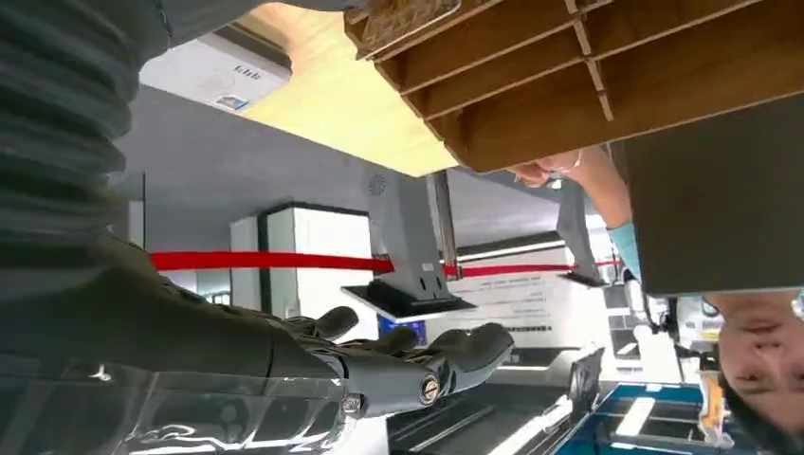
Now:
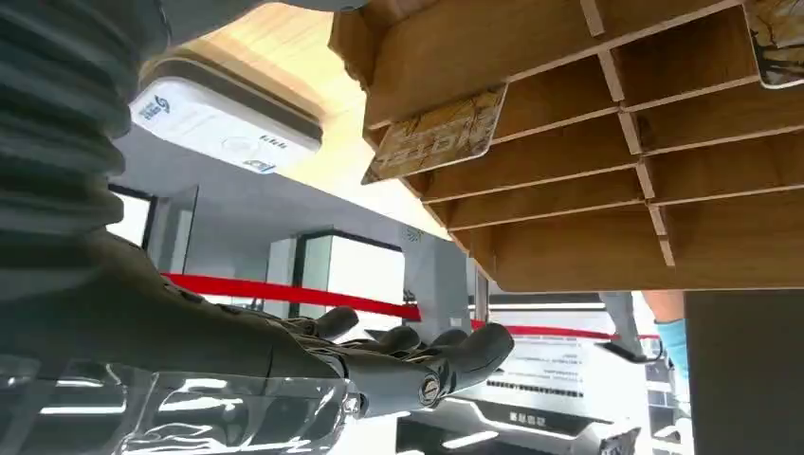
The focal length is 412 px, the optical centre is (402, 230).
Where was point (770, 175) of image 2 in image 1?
[673, 18]
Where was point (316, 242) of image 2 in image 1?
[276, 216]
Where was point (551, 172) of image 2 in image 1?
[507, 42]
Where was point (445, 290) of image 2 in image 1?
[414, 239]
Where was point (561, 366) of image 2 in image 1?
[529, 305]
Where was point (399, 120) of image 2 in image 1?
[377, 9]
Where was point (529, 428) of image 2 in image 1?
[506, 366]
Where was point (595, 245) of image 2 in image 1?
[549, 117]
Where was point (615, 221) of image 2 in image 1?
[563, 94]
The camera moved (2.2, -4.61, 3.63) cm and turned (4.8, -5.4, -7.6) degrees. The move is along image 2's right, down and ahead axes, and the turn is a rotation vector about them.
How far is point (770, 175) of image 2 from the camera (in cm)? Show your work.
In image 1: (673, 18)
Lens distortion: small
Corrected for the turn = (673, 18) rotated by (-4.8, 5.4, 7.6) degrees = (746, 87)
Parallax in y = 87 - 175 = -88 px
Pixels from centre = 87 - 230 = -143 px
Depth = (focal length × move down - pixels from centre × move ahead) / parallax = (412 × (-4.61) - (-143) × 3.63) / (-88) = (-1899.32 - (-519.09)) / (-88) = -1380.23 / (-88) = 15.7 cm
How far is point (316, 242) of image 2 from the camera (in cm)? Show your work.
In image 1: (276, 216)
Lens distortion: small
Corrected for the turn = (276, 216) rotated by (-4.8, 5.4, 7.6) degrees = (318, 237)
Parallax in y = 237 - 242 = -5 px, too small to triangulate
Depth ≈ 386.6 cm
